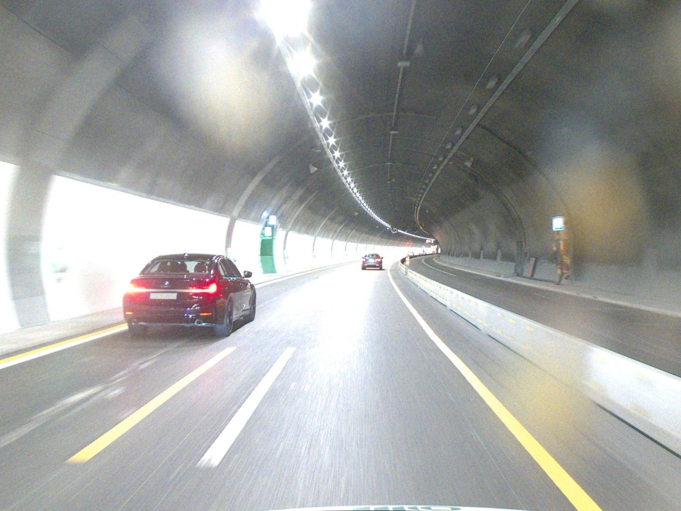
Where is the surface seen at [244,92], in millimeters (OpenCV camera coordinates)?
(-3036, -4927, 21916)

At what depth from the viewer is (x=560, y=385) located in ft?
26.7

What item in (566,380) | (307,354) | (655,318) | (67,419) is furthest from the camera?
(655,318)

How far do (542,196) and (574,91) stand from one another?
45.9 ft

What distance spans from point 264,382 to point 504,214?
41569mm

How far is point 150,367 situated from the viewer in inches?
358

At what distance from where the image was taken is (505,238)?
167 ft

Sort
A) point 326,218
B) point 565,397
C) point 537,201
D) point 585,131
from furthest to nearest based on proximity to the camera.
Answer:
point 326,218, point 537,201, point 585,131, point 565,397

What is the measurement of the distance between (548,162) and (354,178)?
29811 mm

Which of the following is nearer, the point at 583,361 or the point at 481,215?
the point at 583,361

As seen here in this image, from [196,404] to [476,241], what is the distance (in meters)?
61.7

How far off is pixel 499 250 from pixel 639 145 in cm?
3196

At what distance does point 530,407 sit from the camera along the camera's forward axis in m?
6.84

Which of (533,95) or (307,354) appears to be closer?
(307,354)

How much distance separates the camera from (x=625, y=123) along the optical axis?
21.4m

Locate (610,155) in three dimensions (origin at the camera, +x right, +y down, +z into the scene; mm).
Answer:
(9684, -3414, 24233)

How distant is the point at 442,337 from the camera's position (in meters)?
12.6

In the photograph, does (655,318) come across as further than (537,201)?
No

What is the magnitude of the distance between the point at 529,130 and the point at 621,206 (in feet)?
17.2

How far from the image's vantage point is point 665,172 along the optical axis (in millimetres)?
21107

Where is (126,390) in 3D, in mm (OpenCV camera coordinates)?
(-2358, 1420, 7692)

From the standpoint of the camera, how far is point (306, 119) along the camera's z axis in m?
30.3

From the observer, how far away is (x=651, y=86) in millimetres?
18277
